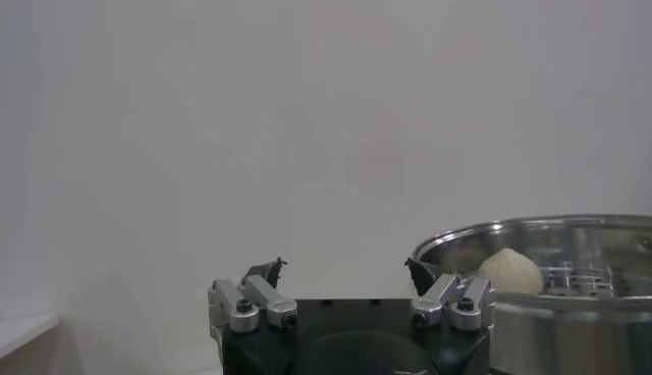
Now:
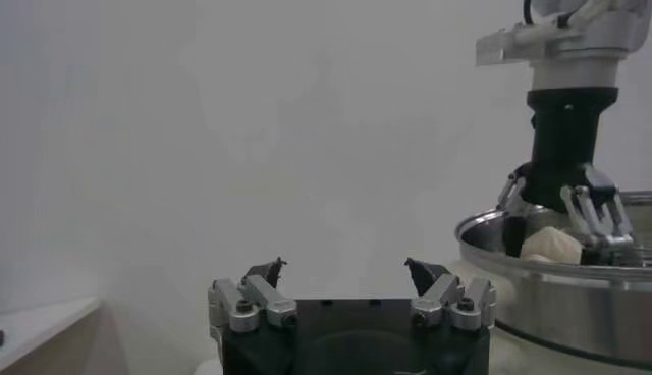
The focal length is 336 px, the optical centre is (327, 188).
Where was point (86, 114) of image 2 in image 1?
[49, 124]
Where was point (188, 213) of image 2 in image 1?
[155, 227]
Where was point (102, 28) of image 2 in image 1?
[68, 36]
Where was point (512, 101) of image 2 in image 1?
[482, 120]
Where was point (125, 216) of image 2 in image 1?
[89, 229]
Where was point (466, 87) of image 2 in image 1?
[436, 105]
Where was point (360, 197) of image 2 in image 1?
[331, 212]
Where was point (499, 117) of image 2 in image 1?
[469, 135]
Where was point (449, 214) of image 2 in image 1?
[420, 230]
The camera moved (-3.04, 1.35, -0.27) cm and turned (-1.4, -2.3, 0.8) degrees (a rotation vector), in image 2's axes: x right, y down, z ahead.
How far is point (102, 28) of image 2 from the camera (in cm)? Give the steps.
Match in image 1: (68, 36)
Lens distortion: small
With the camera's turn undone = (68, 36) rotated by (1.4, 2.3, -0.8) degrees = (84, 34)
Disparity in x = 84 - 102 = -18 px
Pixels from centre = 84 - 327 = -243 px
Depth = (focal length * move right - pixels from centre * move ahead) / disparity = (336 * (-3.04) - (-243) * (-0.27)) / (-18) = (-1021.44 - 65.61) / (-18) = -1087.05 / (-18) = 60.4 cm
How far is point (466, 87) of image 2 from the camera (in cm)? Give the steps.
Match in image 1: (436, 105)
Lens distortion: small
With the camera's turn undone = (436, 105) rotated by (1.4, 2.3, -0.8) degrees = (451, 93)
Disparity in x = 451 - 466 = -15 px
Pixels from centre = 451 - 327 = 124 px
Depth = (focal length * move right - pixels from centre * move ahead) / disparity = (336 * (-3.04) - 124 * (-0.27)) / (-15) = (-1021.44 - (-33.48)) / (-15) = -987.96 / (-15) = 65.9 cm
